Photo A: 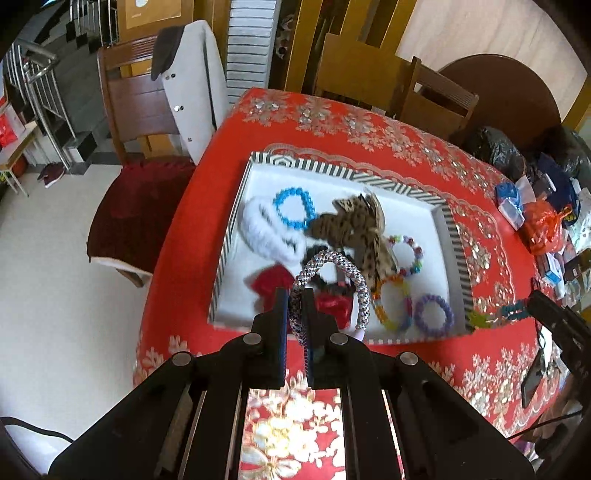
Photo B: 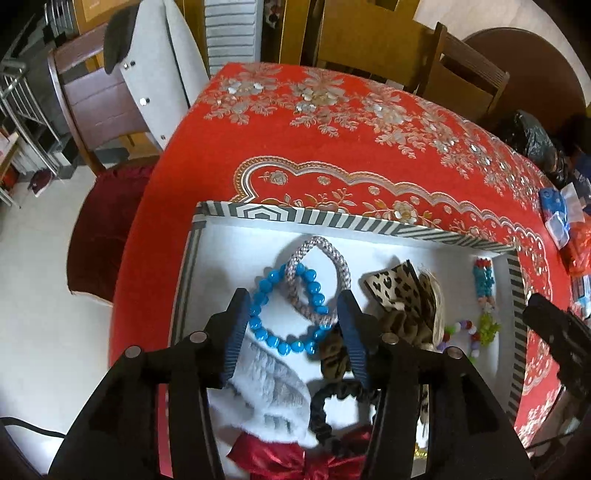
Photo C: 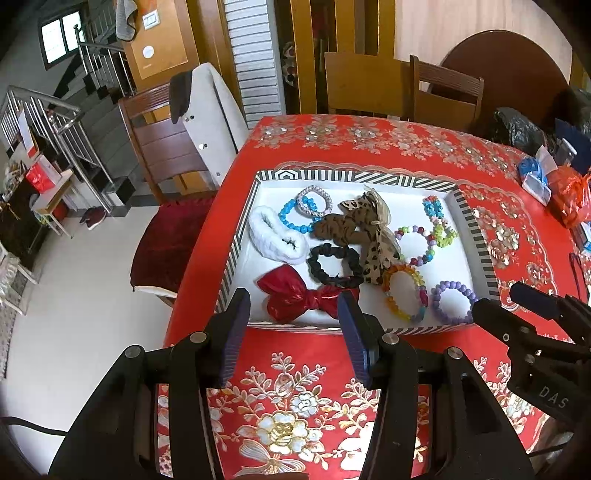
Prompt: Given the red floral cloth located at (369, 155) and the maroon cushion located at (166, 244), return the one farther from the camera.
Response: The maroon cushion

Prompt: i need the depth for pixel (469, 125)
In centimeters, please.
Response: 71.2 centimeters

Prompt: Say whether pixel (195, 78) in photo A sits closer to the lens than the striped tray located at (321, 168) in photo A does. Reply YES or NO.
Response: NO

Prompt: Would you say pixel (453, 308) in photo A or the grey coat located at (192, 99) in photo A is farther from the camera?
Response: The grey coat located at (192, 99) in photo A

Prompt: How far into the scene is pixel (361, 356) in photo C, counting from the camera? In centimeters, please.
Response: 7.5 centimeters

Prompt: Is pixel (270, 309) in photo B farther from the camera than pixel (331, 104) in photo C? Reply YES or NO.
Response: NO

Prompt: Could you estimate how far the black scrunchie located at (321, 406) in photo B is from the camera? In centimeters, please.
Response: 12.8 centimeters

